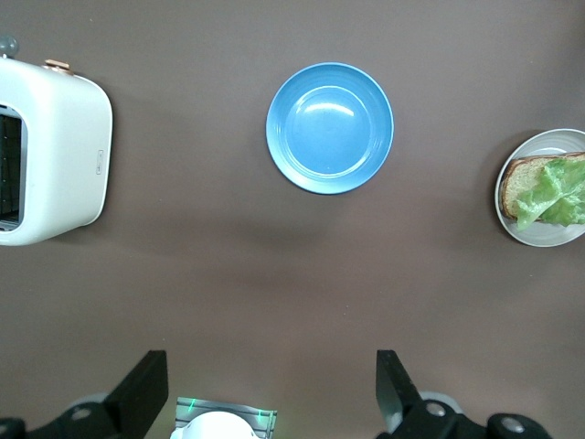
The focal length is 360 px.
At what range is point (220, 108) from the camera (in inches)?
22.22

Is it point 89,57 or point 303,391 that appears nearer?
point 89,57

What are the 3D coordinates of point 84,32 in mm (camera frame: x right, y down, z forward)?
(-321, -290, 532)

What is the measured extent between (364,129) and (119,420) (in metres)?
0.53

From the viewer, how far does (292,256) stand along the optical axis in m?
0.63

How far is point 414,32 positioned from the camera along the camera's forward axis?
546 mm

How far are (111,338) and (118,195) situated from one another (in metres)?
0.27

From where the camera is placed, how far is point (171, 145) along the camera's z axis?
0.57 meters

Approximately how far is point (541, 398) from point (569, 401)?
0.06m

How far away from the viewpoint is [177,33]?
53.7 cm

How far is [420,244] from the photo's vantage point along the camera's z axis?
0.63m

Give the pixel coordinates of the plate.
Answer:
(540, 235)

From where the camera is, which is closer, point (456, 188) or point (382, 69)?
point (382, 69)

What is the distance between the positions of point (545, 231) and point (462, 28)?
0.37 metres

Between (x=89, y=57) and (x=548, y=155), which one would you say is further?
(x=548, y=155)

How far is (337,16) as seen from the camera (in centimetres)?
53.8

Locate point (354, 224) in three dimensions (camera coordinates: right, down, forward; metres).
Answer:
(0.101, 0.002, 0.615)

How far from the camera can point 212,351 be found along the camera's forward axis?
0.66m
